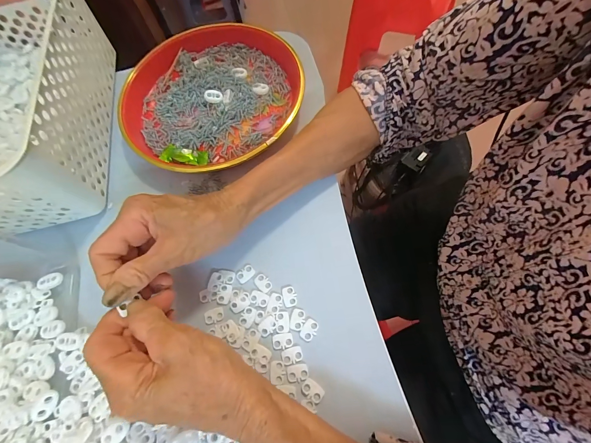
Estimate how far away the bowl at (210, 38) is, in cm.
35.1
